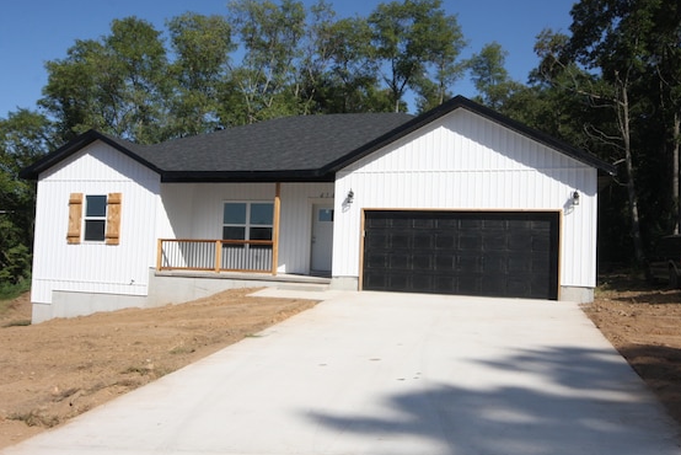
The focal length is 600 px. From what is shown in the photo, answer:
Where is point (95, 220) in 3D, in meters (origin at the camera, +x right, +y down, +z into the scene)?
(-7.31, -0.20, 17.91)

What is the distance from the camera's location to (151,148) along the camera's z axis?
779 inches

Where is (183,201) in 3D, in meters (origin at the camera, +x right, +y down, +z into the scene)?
(-4.83, -0.81, 18.51)

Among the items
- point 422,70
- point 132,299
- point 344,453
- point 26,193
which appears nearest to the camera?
point 344,453

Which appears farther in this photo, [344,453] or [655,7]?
[655,7]

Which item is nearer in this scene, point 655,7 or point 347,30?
point 655,7

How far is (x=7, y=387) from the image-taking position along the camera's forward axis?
6.88 metres

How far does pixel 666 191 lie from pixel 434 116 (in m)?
21.9

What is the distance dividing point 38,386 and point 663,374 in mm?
7182

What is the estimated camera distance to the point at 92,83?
36885 mm

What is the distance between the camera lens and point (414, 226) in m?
15.3

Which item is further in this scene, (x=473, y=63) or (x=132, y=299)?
(x=473, y=63)

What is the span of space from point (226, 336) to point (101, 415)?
3778mm

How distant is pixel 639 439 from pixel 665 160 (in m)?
30.4

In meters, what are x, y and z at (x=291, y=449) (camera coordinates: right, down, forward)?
(-0.39, 1.77, 4.77)

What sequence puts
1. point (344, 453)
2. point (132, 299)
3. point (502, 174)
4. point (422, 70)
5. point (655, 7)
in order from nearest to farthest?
point (344, 453) → point (502, 174) → point (132, 299) → point (655, 7) → point (422, 70)

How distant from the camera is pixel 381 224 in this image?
50.8ft

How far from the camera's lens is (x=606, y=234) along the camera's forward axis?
35806 mm

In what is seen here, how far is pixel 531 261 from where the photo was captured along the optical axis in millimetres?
14440

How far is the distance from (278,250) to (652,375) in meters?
12.2

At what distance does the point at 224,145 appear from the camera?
64.4ft

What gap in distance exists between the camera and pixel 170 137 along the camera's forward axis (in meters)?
38.3

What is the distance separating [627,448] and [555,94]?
2941cm
